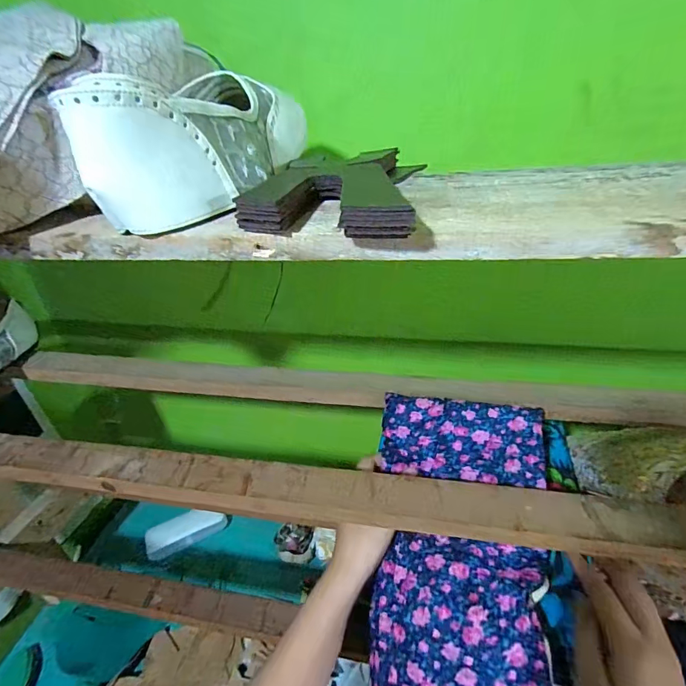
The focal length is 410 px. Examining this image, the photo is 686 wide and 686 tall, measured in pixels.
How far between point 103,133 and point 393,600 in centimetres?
37.9

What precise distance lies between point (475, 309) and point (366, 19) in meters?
0.565

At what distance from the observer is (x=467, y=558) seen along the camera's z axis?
1.089ft

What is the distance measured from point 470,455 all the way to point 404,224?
27.3 cm

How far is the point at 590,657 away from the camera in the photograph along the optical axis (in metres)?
0.279

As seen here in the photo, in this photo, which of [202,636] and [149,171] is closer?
[149,171]

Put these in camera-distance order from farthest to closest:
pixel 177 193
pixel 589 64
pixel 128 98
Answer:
pixel 589 64 > pixel 177 193 > pixel 128 98

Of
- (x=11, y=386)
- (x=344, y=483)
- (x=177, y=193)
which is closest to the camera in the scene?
(x=177, y=193)

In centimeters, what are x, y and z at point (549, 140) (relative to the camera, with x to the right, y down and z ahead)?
(23.7, -23.3, 47.4)

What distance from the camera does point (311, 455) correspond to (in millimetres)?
813

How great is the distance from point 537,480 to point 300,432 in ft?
1.665

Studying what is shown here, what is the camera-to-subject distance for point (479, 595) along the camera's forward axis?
0.313m

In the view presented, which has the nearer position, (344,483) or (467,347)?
(344,483)

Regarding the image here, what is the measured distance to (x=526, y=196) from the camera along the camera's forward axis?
9.74 inches

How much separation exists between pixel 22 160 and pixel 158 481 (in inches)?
10.22

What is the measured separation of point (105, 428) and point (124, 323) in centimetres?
22.8

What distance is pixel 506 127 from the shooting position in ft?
1.569

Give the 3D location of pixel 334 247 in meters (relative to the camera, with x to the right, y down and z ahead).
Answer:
(-0.005, -0.053, 0.227)

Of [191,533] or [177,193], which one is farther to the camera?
[191,533]

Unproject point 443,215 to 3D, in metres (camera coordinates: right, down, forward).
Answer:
(0.056, -0.071, 0.232)

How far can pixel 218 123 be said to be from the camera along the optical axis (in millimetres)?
258

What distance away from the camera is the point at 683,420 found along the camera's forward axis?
15.92 inches

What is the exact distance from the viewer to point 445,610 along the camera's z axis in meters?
0.313
